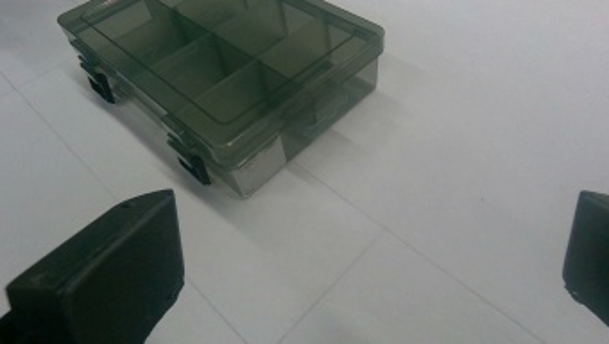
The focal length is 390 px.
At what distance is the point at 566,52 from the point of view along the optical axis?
0.286 m

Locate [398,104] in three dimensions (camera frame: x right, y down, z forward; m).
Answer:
(0.068, -0.048, 0.277)

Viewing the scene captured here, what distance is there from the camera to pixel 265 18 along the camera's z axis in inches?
11.71

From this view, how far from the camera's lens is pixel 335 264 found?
0.212 m

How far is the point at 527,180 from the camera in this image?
226 millimetres

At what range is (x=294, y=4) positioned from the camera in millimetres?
300

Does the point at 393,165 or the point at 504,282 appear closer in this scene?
the point at 504,282

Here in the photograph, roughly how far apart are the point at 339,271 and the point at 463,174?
0.322ft

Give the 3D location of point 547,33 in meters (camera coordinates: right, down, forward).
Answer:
(0.196, -0.112, 0.302)

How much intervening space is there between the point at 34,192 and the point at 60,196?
1.9 cm

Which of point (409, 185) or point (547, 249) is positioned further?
point (409, 185)

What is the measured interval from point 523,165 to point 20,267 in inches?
12.19

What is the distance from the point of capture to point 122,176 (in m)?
0.272

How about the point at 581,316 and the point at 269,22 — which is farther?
the point at 269,22

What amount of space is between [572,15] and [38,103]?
44.6 cm

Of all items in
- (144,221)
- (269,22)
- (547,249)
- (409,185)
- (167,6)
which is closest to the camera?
(144,221)

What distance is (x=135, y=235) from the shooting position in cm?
7.5

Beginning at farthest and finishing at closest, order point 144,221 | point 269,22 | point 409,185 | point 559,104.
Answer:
point 269,22 → point 559,104 → point 409,185 → point 144,221

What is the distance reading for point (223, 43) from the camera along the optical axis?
0.926ft

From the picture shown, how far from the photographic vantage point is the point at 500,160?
0.236 m

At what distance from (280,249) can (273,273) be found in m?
0.014

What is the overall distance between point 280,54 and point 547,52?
0.205 m

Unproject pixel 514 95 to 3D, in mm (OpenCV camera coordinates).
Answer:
(150, -54, 267)
